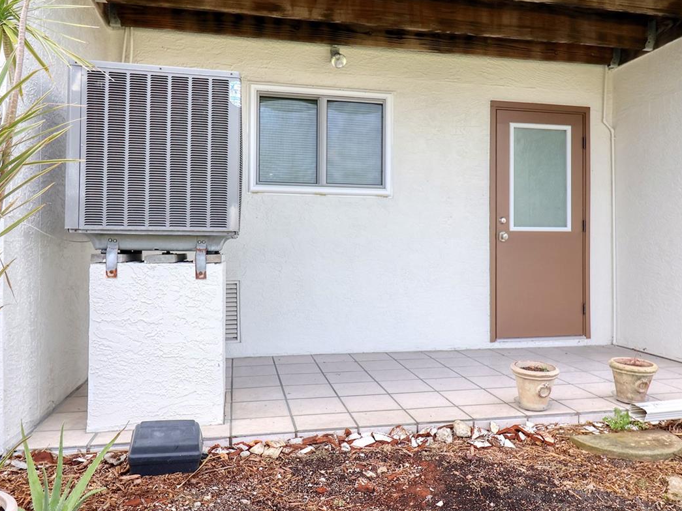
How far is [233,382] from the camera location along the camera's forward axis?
126 inches

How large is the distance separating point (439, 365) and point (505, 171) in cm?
185

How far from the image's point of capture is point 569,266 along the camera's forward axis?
441 centimetres

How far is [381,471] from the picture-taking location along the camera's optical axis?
208cm

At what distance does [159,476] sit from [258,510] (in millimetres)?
517

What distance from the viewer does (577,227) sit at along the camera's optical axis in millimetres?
4431

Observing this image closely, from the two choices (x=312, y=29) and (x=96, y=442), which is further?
(x=312, y=29)

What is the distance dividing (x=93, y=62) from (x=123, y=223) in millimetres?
746

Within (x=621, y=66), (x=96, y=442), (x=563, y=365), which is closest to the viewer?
(x=96, y=442)

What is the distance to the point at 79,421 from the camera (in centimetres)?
251

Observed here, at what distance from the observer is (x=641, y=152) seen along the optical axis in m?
4.17

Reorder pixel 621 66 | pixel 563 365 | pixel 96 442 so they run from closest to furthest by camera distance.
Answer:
pixel 96 442 < pixel 563 365 < pixel 621 66

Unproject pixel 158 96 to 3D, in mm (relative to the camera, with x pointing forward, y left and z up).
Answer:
(2390, 902, 788)

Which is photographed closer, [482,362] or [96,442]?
[96,442]

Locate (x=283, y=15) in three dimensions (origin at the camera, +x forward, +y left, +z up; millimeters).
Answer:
(3351, 397, 1674)

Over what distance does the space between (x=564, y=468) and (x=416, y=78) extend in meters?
3.23

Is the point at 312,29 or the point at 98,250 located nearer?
the point at 98,250

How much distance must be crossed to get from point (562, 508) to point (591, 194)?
3.40m

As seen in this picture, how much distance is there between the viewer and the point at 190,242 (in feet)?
8.18

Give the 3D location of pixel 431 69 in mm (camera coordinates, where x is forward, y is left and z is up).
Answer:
(4180, -789, 1627)

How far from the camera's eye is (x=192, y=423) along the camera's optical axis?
2.25 metres

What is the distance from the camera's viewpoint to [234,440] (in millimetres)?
2320

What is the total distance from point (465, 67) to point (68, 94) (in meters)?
3.20
